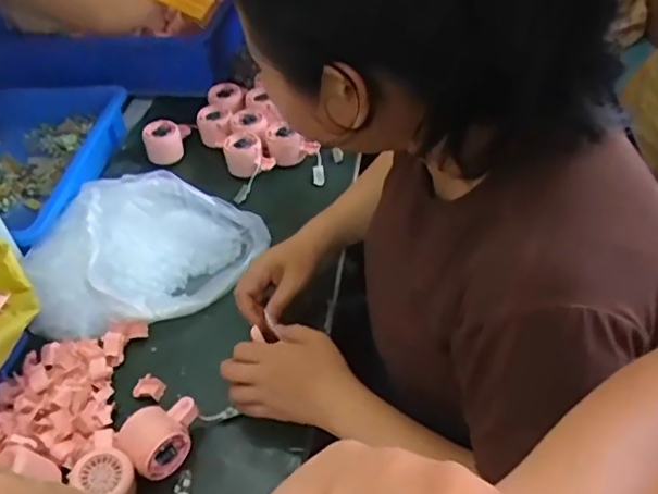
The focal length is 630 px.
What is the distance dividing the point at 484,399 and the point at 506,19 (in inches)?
10.75

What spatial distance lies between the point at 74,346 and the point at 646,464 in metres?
0.67

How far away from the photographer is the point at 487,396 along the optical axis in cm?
44.7

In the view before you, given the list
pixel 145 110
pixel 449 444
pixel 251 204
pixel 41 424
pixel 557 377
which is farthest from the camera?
pixel 145 110

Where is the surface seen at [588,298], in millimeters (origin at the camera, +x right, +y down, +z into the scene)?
(167, 33, 404)

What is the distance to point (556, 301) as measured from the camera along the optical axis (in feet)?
1.33

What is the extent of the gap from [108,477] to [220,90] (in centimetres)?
71.6

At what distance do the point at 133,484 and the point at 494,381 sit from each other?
373 mm

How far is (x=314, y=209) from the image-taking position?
3.220ft

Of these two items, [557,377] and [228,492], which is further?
[228,492]

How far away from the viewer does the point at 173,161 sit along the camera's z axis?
3.490 feet

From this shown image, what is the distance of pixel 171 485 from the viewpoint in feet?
2.08

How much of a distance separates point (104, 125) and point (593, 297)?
867mm

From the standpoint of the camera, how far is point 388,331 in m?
0.60

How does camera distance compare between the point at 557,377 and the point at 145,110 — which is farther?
the point at 145,110

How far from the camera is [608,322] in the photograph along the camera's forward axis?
1.356 feet

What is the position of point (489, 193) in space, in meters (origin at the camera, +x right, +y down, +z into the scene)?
(0.121, -0.041, 0.472)

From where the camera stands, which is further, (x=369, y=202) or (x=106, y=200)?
(x=106, y=200)

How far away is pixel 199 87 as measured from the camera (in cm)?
117.4

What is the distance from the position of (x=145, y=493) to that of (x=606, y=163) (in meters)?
0.51

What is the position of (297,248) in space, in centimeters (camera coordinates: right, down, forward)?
(-3.7, 0.2, 74.4)

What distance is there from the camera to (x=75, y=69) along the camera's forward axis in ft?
3.89

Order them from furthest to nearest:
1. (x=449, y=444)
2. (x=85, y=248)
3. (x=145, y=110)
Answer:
(x=145, y=110)
(x=85, y=248)
(x=449, y=444)
